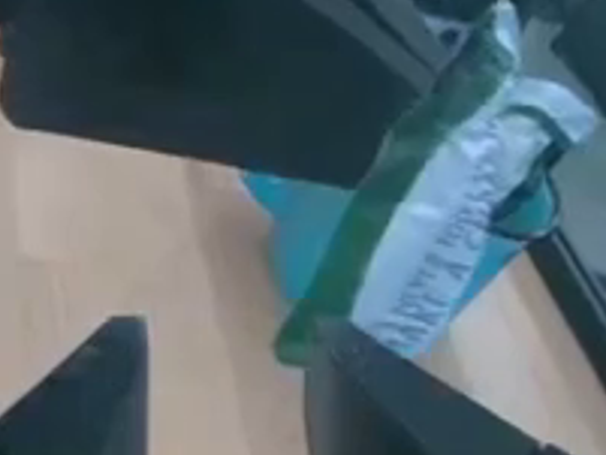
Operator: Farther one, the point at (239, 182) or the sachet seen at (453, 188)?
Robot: The point at (239, 182).
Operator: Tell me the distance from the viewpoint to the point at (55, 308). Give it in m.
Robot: 0.389 metres.
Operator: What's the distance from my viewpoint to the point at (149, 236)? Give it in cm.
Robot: 45.3 centimetres.
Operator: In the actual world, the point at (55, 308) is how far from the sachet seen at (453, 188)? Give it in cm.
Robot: 29.1 centimetres.
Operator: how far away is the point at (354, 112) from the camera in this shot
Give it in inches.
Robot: 5.9 inches.
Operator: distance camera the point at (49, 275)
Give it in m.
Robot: 0.400 metres.
